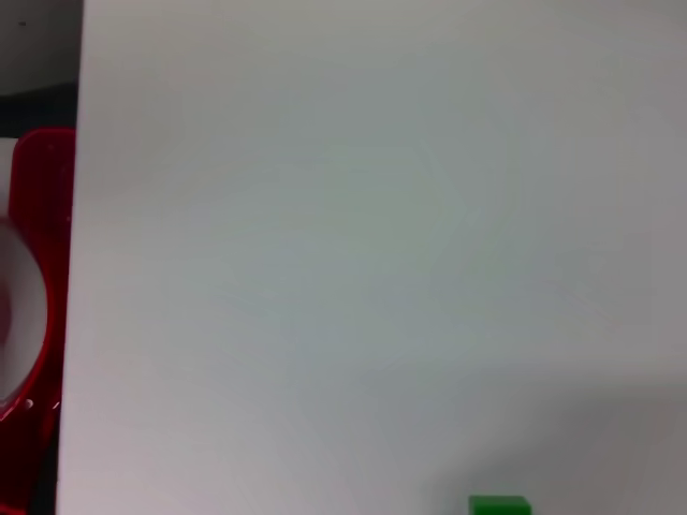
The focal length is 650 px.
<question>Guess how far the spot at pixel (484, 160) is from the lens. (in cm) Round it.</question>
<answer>20 cm</answer>
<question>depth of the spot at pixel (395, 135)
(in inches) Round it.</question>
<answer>8 in</answer>
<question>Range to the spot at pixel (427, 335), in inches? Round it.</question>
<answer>8 in</answer>
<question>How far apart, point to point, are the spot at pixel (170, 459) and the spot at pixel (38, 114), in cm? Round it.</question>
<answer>86 cm</answer>
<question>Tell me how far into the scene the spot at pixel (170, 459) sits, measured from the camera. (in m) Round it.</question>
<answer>0.19 m</answer>
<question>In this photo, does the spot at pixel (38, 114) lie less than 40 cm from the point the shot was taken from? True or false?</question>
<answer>false</answer>
